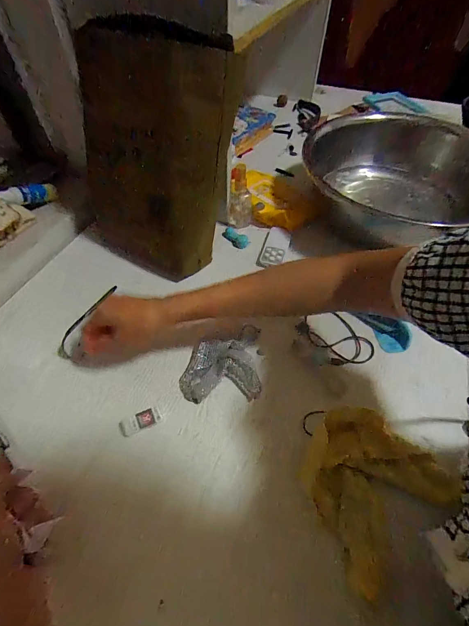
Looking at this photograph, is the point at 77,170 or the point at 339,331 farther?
the point at 77,170

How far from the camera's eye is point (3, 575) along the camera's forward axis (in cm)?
25.8

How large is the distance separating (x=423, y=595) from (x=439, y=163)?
696 mm

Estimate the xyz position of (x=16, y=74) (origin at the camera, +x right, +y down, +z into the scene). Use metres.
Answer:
(-0.371, -0.406, 0.523)

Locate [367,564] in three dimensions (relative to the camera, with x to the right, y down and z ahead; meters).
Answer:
(0.130, 0.245, 0.306)

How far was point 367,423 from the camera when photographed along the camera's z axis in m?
0.390

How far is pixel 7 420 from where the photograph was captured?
33.1 cm

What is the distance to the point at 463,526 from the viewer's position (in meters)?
0.219

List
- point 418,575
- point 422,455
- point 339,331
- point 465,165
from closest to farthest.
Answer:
point 418,575 < point 422,455 < point 339,331 < point 465,165

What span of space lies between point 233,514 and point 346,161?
0.698 m

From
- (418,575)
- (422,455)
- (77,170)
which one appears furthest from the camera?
(77,170)

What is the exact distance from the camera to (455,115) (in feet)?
3.412

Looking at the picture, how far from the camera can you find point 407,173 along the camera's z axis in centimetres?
66.7

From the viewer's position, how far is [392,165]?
2.234ft

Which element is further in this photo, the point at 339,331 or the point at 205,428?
the point at 339,331

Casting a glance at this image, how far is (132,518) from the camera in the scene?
335 mm

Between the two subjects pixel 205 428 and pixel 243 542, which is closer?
pixel 243 542

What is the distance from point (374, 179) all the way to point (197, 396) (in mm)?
611

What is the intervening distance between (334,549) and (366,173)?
694 mm

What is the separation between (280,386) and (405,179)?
554mm

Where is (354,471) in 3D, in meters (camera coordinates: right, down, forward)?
(0.136, 0.180, 0.356)

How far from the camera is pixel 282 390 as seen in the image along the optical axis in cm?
42.4

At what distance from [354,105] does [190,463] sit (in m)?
1.115
